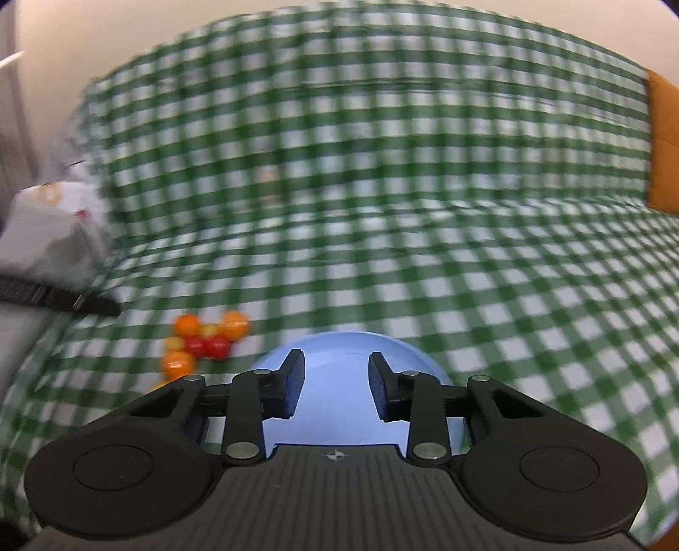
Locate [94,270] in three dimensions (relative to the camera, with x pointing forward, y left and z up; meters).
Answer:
(0.501, 0.486, 0.026)

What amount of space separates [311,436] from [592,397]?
12.07 inches

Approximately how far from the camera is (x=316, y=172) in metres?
0.578

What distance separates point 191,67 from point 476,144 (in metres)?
0.586

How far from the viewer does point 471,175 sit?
57.4 centimetres

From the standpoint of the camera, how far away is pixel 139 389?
32.0cm

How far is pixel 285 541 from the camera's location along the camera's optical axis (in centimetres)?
3.5

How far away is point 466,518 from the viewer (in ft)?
0.122

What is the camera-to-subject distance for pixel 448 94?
50.2cm

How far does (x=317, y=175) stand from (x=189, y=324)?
363 millimetres

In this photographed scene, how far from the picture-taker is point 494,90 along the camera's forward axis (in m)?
0.490

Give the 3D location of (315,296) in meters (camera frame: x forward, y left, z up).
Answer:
(0.428, 0.029, -0.017)

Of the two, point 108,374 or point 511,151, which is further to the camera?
point 511,151

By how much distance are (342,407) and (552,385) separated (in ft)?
0.764

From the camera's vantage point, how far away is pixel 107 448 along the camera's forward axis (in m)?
0.047

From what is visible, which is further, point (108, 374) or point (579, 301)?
point (579, 301)

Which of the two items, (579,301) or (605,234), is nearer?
(579,301)

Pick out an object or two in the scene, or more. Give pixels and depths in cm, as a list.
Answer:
- plate (335, 343): 33.9 cm
- green checked cloth (382, 212): 57.4 cm
